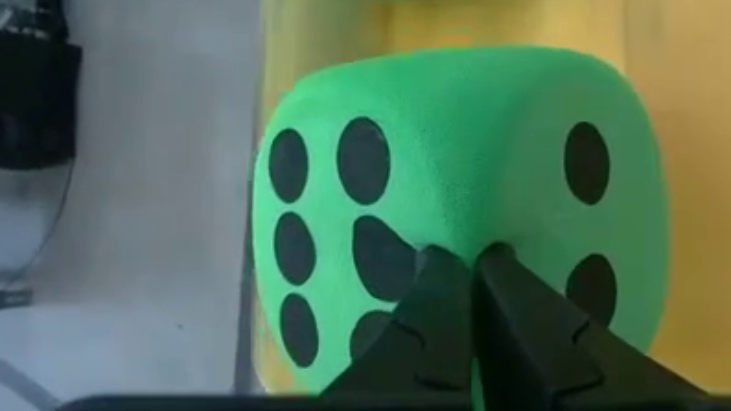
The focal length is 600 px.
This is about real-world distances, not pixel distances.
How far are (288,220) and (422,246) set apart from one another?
1.67 inches

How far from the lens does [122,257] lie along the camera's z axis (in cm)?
217.2

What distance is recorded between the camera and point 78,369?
238.3 centimetres

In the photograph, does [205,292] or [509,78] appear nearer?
[509,78]

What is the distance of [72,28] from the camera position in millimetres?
2463

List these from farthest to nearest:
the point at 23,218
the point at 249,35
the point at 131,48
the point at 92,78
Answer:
the point at 23,218 > the point at 92,78 > the point at 131,48 > the point at 249,35

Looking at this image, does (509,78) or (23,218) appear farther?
(23,218)

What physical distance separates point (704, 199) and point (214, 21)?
184.4 centimetres

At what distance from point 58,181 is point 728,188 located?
262.6 centimetres

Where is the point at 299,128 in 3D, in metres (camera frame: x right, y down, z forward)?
(-0.014, -0.017, 0.131)

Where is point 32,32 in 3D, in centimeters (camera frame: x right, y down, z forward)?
(-126.6, -66.3, 233.5)

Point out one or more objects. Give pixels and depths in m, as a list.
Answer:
- green die (457, 203): 0.100 m

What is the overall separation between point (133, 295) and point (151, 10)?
3.214 feet

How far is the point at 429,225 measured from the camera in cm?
10.3

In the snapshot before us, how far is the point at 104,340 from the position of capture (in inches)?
88.63

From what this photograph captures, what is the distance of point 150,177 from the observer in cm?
206.4

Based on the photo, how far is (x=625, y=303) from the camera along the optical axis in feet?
0.411

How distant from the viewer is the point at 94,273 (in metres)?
2.307
